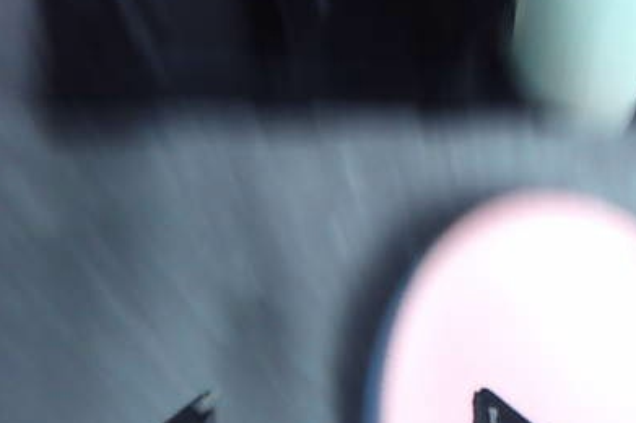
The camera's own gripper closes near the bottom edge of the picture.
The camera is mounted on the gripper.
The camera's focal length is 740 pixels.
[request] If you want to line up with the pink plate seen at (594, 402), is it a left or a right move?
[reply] Right.
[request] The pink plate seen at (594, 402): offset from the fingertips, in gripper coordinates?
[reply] 10.6 cm to the right, 10.7 cm down, 16.9 cm forward.
